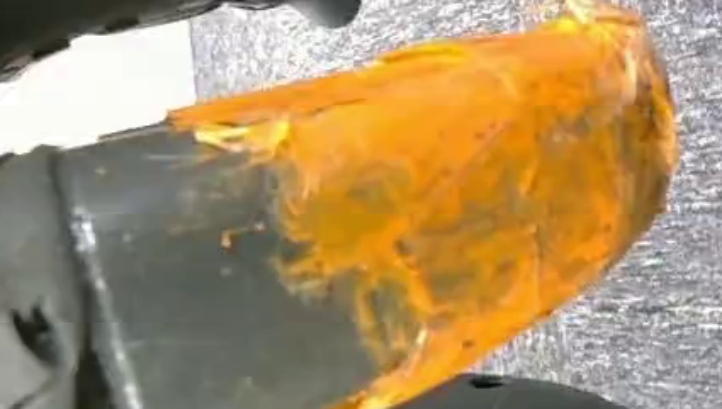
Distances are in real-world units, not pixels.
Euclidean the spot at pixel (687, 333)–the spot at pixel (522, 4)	12.9 inches
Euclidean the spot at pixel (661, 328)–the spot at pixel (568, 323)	3.9 inches
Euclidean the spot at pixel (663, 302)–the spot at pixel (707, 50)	8.5 inches
